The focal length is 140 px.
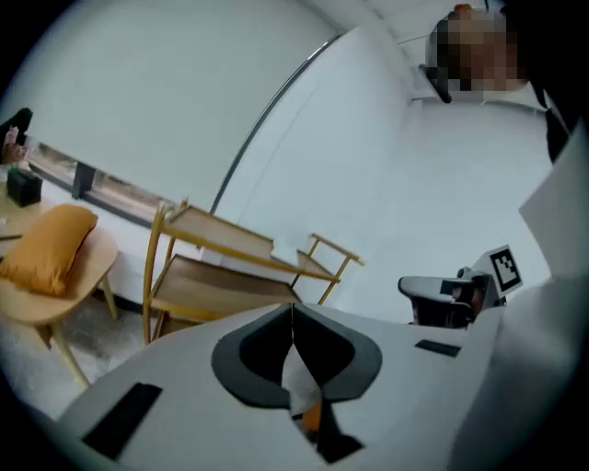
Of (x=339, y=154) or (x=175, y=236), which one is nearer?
(x=175, y=236)

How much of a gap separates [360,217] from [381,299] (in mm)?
629

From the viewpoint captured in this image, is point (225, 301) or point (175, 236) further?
point (225, 301)

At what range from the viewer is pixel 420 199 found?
0.809 meters

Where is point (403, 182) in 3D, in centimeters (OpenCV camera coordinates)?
(91.5, -44.0, 92.4)

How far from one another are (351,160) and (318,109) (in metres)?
0.368

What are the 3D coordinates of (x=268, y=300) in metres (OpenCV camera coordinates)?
(-0.111, 0.295, 0.593)

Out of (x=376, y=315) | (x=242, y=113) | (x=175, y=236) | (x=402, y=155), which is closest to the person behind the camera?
(x=175, y=236)

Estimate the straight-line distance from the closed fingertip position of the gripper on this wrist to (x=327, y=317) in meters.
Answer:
0.032

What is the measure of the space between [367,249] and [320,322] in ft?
3.670

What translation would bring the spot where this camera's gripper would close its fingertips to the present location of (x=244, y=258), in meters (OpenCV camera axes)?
(-0.129, 0.005, 0.226)

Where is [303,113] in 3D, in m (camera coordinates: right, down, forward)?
(0.053, -0.603, 0.551)

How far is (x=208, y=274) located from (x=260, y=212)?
1.206ft

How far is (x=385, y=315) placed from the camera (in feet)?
2.552

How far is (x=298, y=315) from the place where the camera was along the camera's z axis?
0.309 ft

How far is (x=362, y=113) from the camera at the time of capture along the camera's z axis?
2.273 feet

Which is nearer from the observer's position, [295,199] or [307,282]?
[295,199]

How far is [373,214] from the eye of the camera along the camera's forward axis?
1072 millimetres

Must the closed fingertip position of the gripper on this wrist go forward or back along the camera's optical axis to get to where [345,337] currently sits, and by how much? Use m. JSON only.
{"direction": "back", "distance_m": 0.051}

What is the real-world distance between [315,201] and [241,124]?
57.6 centimetres

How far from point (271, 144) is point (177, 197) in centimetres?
52.2

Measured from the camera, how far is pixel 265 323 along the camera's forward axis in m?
0.073

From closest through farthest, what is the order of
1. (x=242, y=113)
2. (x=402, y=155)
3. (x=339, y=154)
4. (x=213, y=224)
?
(x=213, y=224) → (x=242, y=113) → (x=339, y=154) → (x=402, y=155)

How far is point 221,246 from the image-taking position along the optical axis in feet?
0.997

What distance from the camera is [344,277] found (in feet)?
3.572

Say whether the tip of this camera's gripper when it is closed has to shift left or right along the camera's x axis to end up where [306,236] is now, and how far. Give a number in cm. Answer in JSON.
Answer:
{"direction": "right", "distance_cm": 7.9}

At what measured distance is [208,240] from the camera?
0.286 metres
